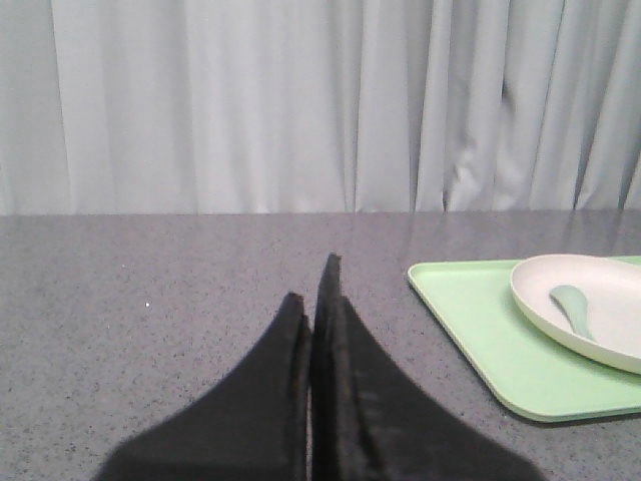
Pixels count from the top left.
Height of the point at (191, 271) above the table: 0 millimeters
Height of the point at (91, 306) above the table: 0 millimeters
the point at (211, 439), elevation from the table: 225 millimeters
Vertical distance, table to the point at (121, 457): 227 millimeters
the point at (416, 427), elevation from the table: 222 millimeters
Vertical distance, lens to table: 271 millimeters
